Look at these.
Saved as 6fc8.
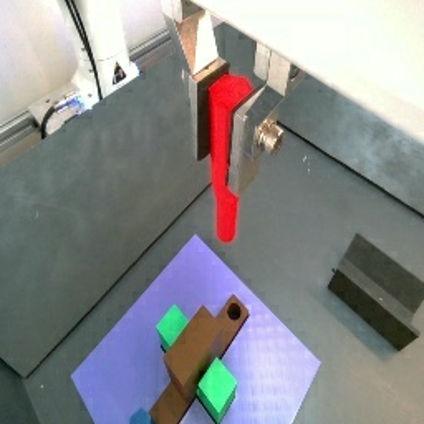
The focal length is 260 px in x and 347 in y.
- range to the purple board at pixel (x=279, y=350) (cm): 34.3
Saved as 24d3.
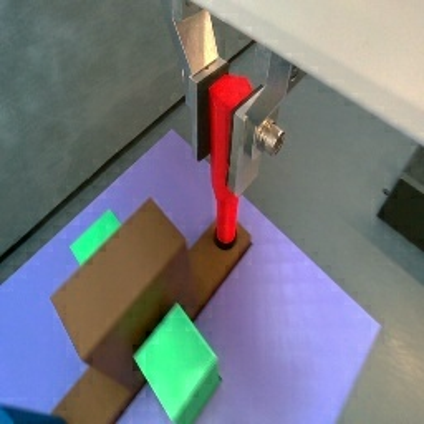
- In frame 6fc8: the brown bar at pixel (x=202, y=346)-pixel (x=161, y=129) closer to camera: brown bar at pixel (x=202, y=346)
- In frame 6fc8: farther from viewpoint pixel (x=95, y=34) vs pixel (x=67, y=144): pixel (x=95, y=34)
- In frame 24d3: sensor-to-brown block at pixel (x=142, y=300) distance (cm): 12.4
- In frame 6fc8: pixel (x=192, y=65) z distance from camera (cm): 12.7
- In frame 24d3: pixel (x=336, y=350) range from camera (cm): 17.7
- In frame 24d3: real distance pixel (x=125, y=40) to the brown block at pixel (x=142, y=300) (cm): 30.1
